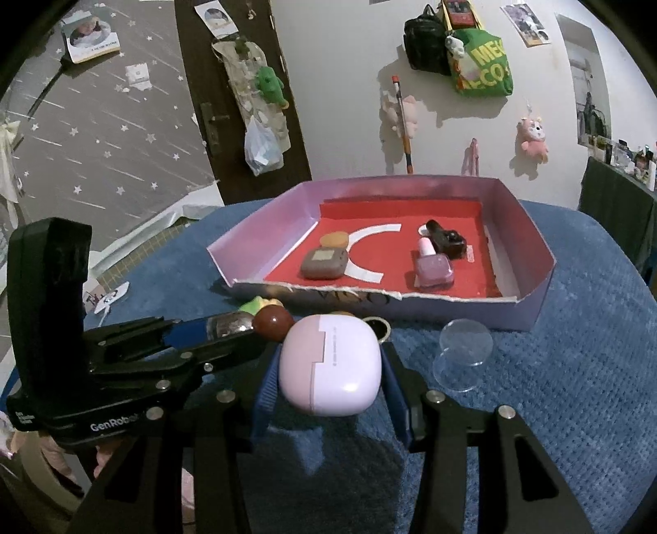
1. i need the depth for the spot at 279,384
10.3 centimetres.
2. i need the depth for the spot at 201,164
81.1 centimetres.
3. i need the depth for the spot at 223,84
82.2 centimetres.
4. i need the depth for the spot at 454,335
14.5 centimetres.
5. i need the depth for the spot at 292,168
142.7 centimetres.
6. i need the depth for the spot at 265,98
103.9 centimetres.
